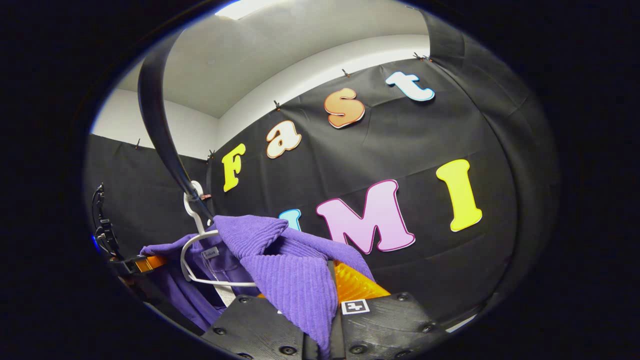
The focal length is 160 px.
what is distance of the spot at pixel (392, 183) to the camera around 51.3 centimetres
what is distance of the spot at pixel (219, 113) to the camera around 185.5 centimetres
what is distance of the spot at pixel (418, 173) to the camera around 48.1 centimetres
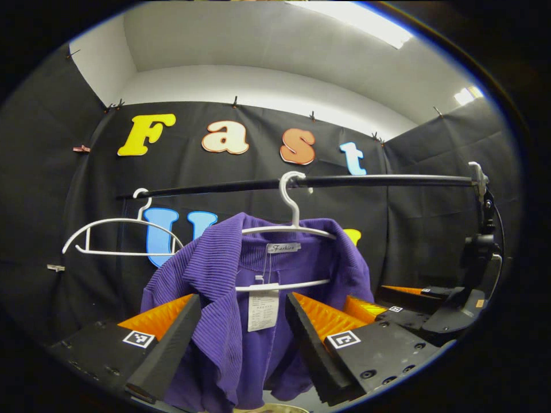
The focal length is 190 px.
what is distance of the spot at pixel (253, 279) to the camera around 24.9 centimetres
what is distance of the spot at pixel (344, 88) to the camera around 161.7 centimetres
what is distance of the spot at pixel (305, 231) to the camera around 27.4 centimetres
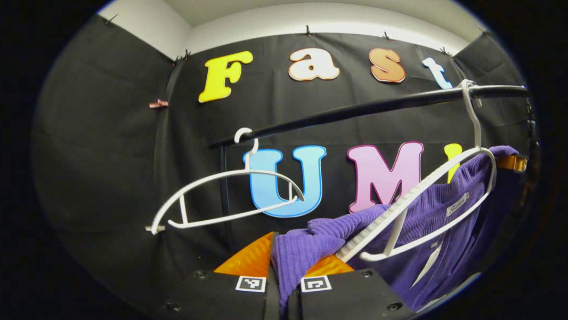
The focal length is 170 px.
what is distance of the spot at pixel (341, 135) to the camera around 61.2 centimetres
what is distance of the spot at pixel (402, 93) to the camera around 58.1 centimetres
what is distance of the spot at pixel (318, 102) to the camera around 64.0 centimetres
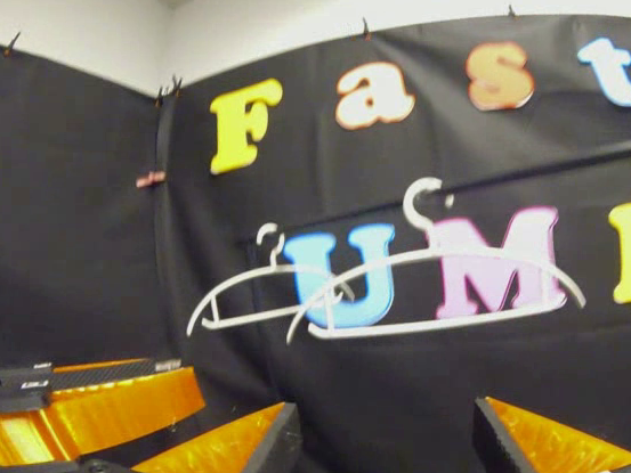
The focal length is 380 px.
what is distance of the spot at pixel (331, 3) to the camera around 140.4 centimetres
what is distance of the spot at pixel (506, 47) to the camera around 82.2 centimetres
what is distance of the spot at pixel (588, 153) to the camera around 72.0 centimetres
